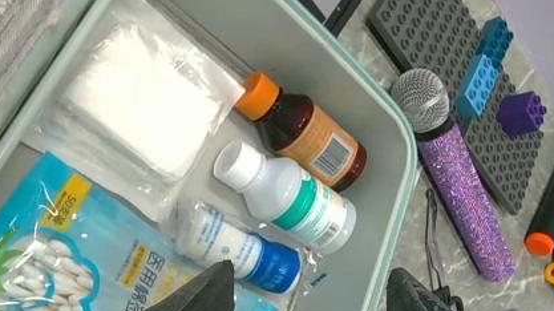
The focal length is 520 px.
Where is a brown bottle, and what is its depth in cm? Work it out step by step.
Pixel: (298, 130)
Opposite edges: (244, 93), (361, 171)
Apparent span = sqrt((361 - 244)^2 + (171 - 93)^2) = 141 px
Real span: about 10.1 cm
Depth = focal length * real span / apparent span = 520 * 10.1 / 141 = 37.2 cm
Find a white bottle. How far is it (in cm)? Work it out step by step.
Pixel: (283, 194)
Opposite edges: (218, 157), (351, 232)
Apparent span = sqrt((351 - 218)^2 + (232 - 157)^2) = 153 px
Real span: about 10.6 cm
Depth = focal length * real span / apparent span = 520 * 10.6 / 153 = 36.0 cm
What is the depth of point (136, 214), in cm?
29.9
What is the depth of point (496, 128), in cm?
57.4
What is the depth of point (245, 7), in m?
0.309
